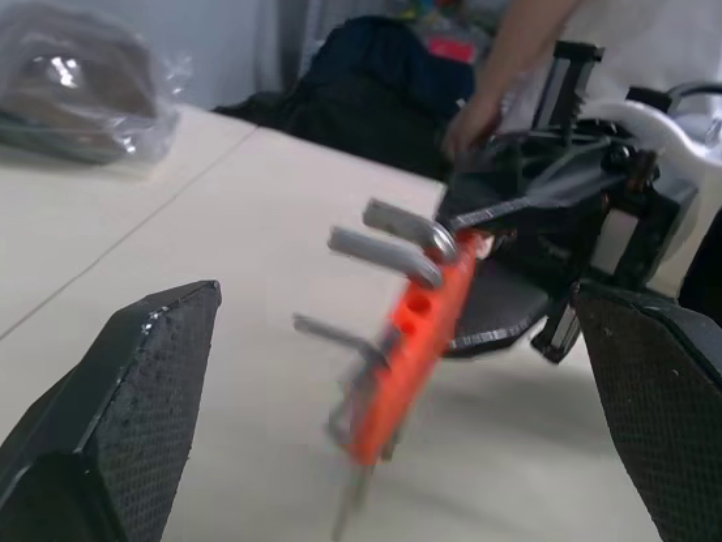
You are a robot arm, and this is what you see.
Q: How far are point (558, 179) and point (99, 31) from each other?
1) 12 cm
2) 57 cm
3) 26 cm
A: 2
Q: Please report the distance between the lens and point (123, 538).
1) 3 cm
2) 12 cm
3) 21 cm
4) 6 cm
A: 4
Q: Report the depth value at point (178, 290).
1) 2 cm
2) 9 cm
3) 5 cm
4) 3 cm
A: 2
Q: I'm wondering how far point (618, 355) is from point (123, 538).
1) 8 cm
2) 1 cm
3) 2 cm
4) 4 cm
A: 1
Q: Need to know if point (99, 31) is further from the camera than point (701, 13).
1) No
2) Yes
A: 1
